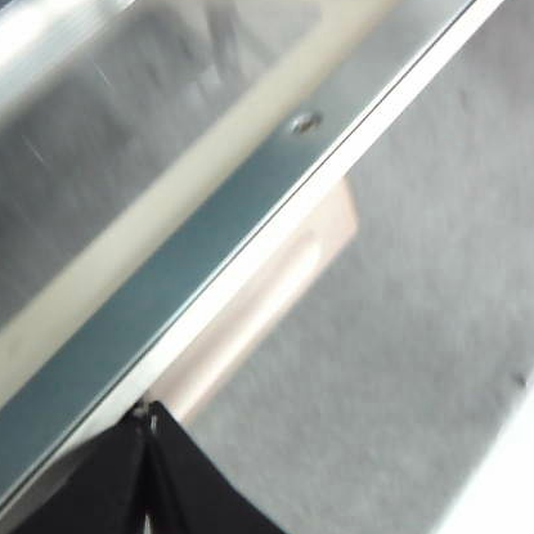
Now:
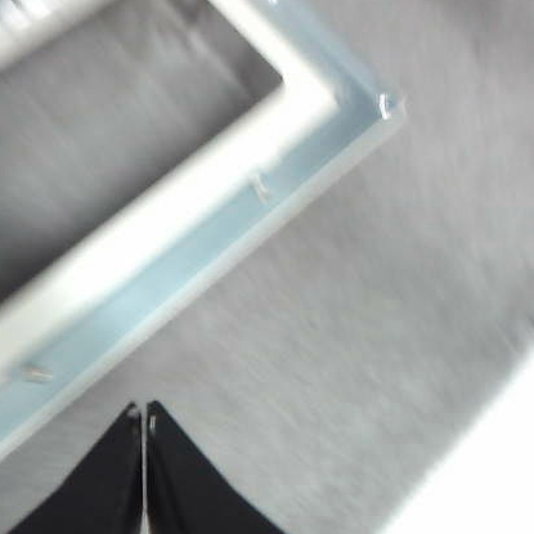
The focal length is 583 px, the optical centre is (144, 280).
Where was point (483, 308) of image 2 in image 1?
[471, 373]
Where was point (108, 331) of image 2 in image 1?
hidden
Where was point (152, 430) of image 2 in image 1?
on the gripper
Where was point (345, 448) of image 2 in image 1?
[351, 528]
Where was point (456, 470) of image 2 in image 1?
[448, 533]
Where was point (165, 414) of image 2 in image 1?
on the gripper
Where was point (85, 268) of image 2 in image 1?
hidden
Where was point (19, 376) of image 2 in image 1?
out of view
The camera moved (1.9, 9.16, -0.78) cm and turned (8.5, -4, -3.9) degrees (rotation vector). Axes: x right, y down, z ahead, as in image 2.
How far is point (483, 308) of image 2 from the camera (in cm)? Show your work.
Match in image 1: (471, 373)
Lens distortion: small
Corrected for the turn = (471, 373) rotated by (-8.5, 4, 3.9) degrees = (531, 497)
Parallax in y = 497 - 308 = 189 px
Pixels from centre = 497 - 280 = 217 px
Depth = (focal length · move down - pixels from centre · move ahead) / parallax = (583 · 9.16 - 217 · (-0.78)) / 189 = (5340.28 - (-169.26)) / 189 = 5509.54 / 189 = 29.2 cm
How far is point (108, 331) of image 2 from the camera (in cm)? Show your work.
Match in image 1: hidden, so can't triangulate
Depth by eye ≈ 21.9 cm
